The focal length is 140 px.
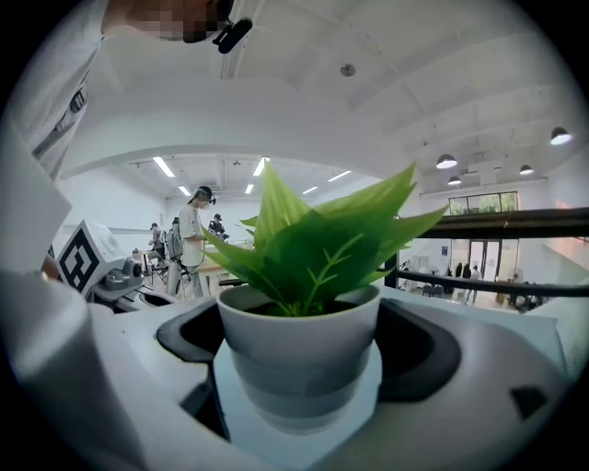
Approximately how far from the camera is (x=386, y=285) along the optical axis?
545mm

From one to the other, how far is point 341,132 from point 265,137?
5.481ft

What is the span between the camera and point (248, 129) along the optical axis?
1.593 metres

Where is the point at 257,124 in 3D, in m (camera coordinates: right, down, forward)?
(-0.599, -1.523, 1.635)

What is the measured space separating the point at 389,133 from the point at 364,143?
1.305m

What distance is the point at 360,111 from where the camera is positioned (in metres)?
2.493

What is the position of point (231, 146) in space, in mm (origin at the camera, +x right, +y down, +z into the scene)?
(-891, -1116, 1543)

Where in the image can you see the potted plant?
(299, 354)

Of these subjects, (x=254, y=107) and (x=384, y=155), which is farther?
(x=384, y=155)

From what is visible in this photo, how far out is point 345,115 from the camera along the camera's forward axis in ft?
7.916

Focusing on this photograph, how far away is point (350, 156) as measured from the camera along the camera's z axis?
262.1 centimetres

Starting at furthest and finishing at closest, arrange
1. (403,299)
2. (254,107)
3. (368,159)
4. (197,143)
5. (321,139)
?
(368,159)
(321,139)
(254,107)
(197,143)
(403,299)

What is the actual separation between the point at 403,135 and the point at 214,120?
4.709 meters

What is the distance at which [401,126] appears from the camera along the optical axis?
2.698 metres

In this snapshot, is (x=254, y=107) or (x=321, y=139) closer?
(x=254, y=107)

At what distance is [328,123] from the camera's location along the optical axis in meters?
2.231

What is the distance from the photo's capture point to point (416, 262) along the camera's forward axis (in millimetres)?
4787

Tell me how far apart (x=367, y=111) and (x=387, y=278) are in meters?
3.795
